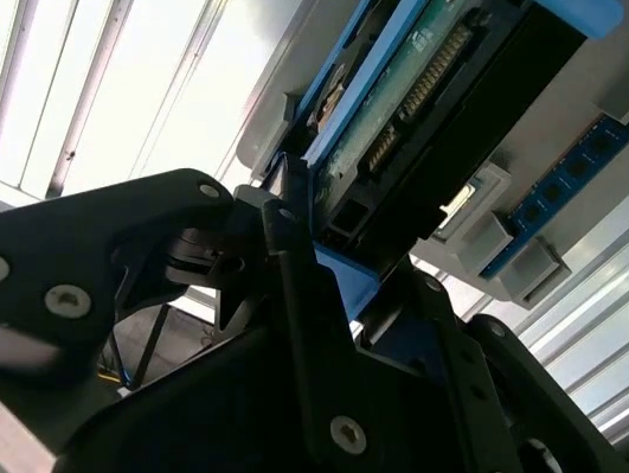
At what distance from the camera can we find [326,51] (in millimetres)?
231

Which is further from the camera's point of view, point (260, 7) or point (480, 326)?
point (260, 7)

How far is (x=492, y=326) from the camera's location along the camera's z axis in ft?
0.396

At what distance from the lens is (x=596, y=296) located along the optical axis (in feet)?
1.072

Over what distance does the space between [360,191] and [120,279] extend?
6.0 cm

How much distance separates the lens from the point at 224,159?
26.9 cm

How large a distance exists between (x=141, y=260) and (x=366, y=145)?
0.061 m

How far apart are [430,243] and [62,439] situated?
0.248 meters

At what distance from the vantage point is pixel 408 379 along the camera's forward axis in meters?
0.092

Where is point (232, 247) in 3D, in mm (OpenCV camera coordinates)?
(-19, 2, 108)

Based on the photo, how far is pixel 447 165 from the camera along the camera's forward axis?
0.362 feet

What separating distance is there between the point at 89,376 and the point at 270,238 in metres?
0.046

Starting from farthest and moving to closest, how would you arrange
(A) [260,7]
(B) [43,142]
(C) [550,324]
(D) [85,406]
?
(C) [550,324] → (B) [43,142] → (A) [260,7] → (D) [85,406]

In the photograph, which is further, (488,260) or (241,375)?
(488,260)

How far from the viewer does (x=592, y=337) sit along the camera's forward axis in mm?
346

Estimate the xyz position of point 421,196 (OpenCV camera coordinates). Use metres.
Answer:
(0.026, -0.010, 0.115)

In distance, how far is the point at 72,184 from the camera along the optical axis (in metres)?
0.276
